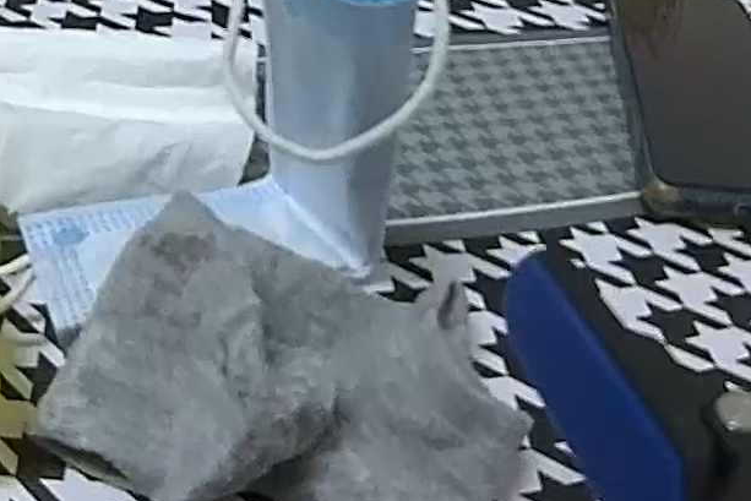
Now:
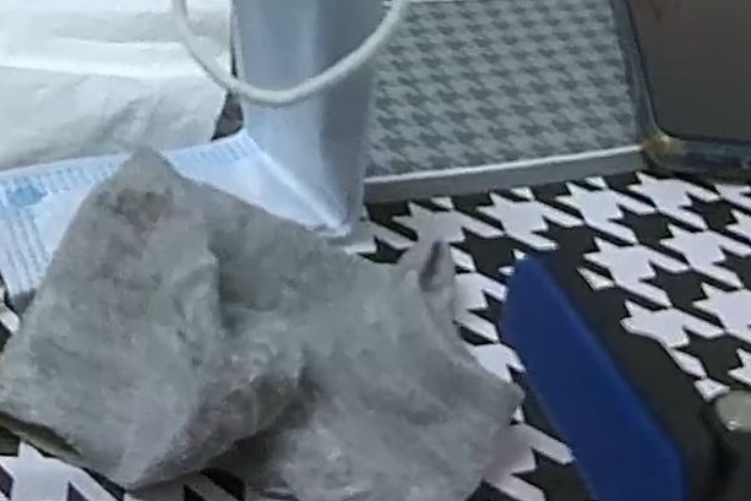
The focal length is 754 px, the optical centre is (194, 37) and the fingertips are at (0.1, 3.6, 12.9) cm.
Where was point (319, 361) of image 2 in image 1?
[347, 392]
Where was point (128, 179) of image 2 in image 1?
[170, 223]
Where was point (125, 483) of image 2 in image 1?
out of view
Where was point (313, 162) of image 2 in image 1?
[338, 208]
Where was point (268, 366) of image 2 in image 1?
[307, 397]
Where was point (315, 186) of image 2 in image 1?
[339, 230]
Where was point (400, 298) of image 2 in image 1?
[420, 335]
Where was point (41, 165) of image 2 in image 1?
[82, 207]
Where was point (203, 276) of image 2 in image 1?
[250, 315]
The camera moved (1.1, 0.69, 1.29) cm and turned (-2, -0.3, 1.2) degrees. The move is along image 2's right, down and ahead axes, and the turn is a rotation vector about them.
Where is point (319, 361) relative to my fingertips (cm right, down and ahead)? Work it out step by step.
In image 1: (347, 392)
Lens distortion: too large to triangulate
Depth: about 13.2 cm
Right of the camera: about 2.4 cm
Down from the camera: about 6.1 cm
Offset = (right, down, depth) - fingertips = (2.4, 6.1, 13.2) - (0.1, 3.6, 12.9) = (2.3, 2.5, 0.3) cm
Is that point where the fingertips would close? no
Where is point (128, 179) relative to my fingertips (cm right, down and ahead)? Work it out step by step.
In image 1: (170, 223)
Lens distortion: small
With the camera's turn undone = (170, 223) rotated by (2, 0.3, -1.2) degrees = (178, 196)
Parallax in x = 178 - 128 = 50 px
Pixels from centre = 178 - 194 = -16 px
Depth = (focal length * move right - pixels from centre * move ahead) / parallax = (754 * 1.1 - (-16) * 1.29) / 50 = (829.4 - (-20.64)) / 50 = 850.04 / 50 = 17.0 cm
Right of the camera = (x - centre x) * depth / focal length = (128 - 194) * 17.0 / 754 = -1.5 cm
Down from the camera = (y - centre y) * depth / focal length = (179 - 37) * 17.0 / 754 = 3.2 cm
Offset = (right, down, depth) - fingertips = (-1.5, 3.2, 17.0) - (0.1, 3.6, 12.9) = (-1.6, -0.4, 4.1) cm
Is that point where the fingertips would close? no
